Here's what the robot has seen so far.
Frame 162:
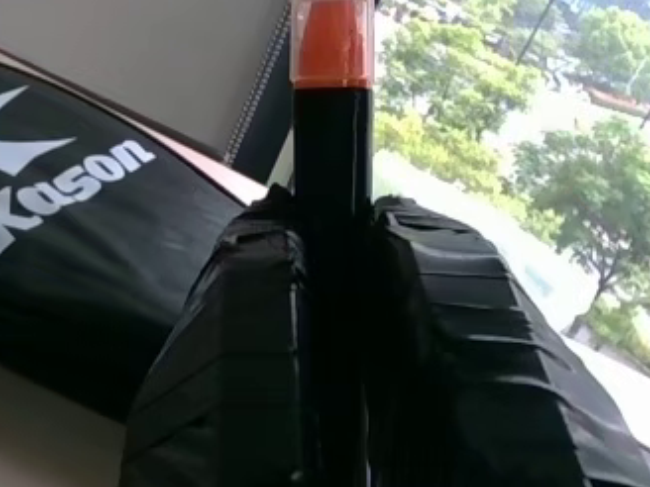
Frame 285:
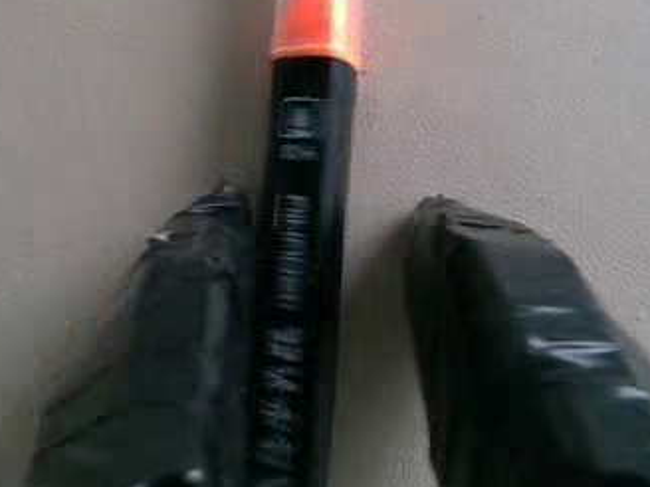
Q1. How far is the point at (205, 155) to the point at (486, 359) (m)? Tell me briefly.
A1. The straight-line distance between the point at (205, 155) and the point at (486, 359) is 0.049 meters.

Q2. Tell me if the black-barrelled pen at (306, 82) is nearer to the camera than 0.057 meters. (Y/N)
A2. N

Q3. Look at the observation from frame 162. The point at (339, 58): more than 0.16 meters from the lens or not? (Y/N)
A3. N

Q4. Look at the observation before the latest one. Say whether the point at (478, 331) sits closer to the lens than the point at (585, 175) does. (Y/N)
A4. Y

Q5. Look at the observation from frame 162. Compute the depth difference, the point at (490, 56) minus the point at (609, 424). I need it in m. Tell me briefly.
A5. Relative to the point at (609, 424), the point at (490, 56) is further back by 0.999 meters.

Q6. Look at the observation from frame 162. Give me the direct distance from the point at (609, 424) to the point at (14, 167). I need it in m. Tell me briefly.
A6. distance from the point at (609, 424) to the point at (14, 167) is roughly 0.321 meters

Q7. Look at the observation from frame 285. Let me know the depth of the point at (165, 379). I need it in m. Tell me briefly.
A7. From the lens, the point at (165, 379) is about 0.062 meters away.

